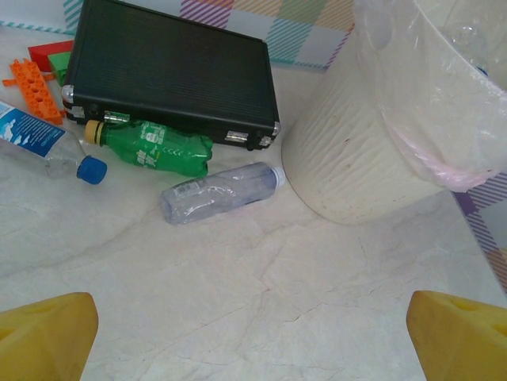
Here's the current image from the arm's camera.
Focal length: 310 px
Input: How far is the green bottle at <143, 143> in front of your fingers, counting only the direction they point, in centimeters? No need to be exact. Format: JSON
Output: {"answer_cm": 31}
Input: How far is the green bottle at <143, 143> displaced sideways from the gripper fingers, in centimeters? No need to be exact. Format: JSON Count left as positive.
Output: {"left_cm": 13}
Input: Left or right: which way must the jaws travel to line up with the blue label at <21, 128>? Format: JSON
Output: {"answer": "left"}
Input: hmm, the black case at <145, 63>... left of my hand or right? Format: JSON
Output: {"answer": "left"}
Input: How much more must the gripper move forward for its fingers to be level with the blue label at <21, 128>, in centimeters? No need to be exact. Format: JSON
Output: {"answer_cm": 27}
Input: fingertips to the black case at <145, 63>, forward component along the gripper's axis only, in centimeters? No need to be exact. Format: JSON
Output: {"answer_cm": 40}
